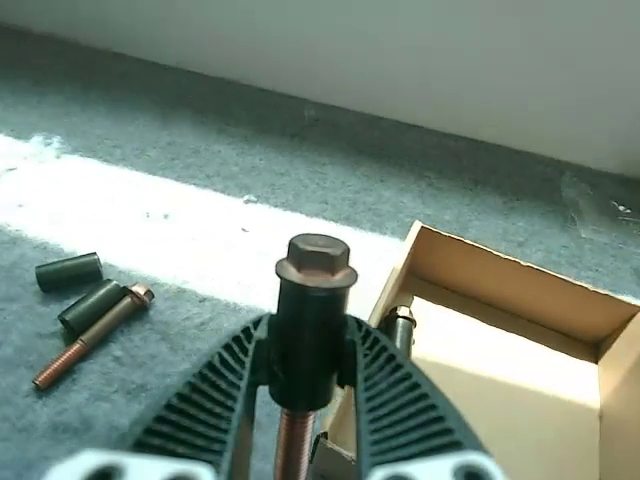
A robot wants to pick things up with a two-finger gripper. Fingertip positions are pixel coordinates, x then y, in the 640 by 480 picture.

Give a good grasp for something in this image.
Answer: [[51, 324], [164, 314]]

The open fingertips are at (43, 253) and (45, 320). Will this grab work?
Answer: Yes

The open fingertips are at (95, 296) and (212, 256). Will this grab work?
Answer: No

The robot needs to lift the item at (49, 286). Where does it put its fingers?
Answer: [[5, 298], [135, 259]]

